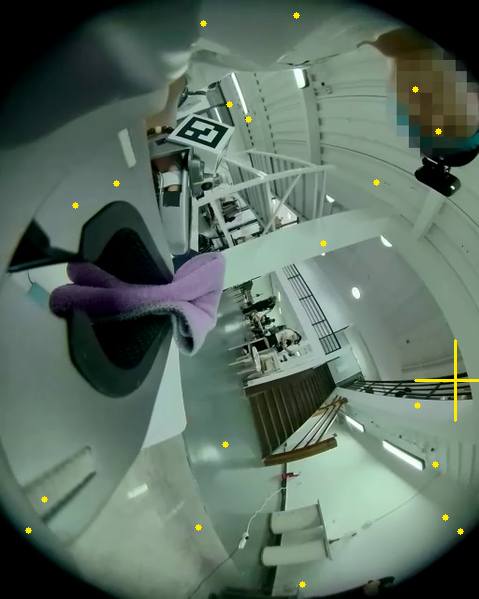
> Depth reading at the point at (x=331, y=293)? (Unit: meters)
About 6.60 m.
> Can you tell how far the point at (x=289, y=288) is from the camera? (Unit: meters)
Around 6.56 m.
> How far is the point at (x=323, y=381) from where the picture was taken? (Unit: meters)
About 4.52 m.
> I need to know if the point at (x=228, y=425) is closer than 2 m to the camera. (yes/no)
Yes
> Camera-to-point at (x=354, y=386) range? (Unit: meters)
About 4.29 m from the camera.
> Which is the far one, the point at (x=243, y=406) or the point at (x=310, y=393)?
the point at (x=310, y=393)
